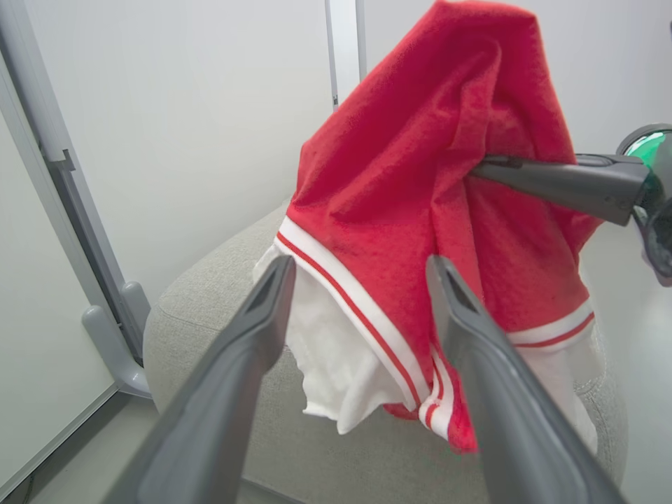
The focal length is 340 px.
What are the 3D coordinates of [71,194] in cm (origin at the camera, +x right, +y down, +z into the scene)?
(-43.0, -9.5, 58.7)

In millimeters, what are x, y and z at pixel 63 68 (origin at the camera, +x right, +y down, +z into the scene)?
(-421, -284, 543)

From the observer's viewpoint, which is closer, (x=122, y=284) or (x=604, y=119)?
(x=122, y=284)

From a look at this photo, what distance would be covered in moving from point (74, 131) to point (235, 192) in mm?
400

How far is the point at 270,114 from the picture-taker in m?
1.034

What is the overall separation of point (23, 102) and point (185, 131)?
290 millimetres

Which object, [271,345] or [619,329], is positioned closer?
[271,345]

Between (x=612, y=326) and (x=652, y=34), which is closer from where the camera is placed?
(x=612, y=326)

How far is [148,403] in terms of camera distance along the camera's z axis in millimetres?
740

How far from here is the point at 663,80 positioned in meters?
0.882

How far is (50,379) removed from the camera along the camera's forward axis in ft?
1.923

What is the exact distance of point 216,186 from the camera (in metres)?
0.877

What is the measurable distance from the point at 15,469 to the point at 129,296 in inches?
12.02

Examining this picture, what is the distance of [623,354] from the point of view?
2.222 feet

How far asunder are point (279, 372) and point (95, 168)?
51.4 centimetres

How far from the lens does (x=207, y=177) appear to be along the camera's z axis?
0.848 meters

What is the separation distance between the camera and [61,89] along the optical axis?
0.548 m
